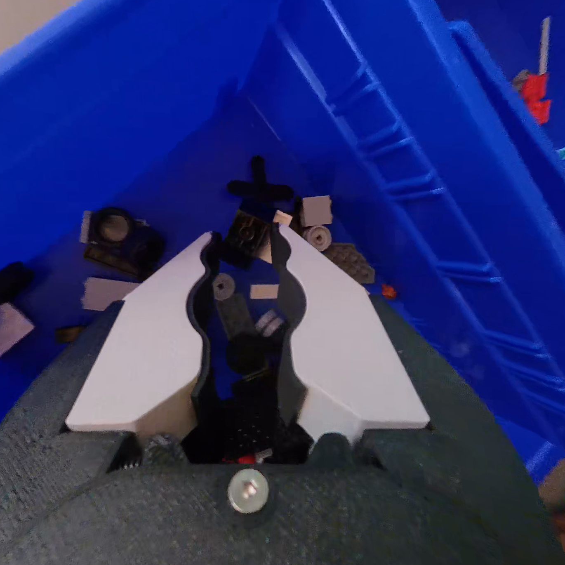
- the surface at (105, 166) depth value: 127mm
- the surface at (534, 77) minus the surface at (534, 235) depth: 116mm
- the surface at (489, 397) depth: 232mm
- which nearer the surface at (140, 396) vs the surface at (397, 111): the surface at (140, 396)
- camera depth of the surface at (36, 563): 42mm
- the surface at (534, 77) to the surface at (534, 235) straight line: 188mm
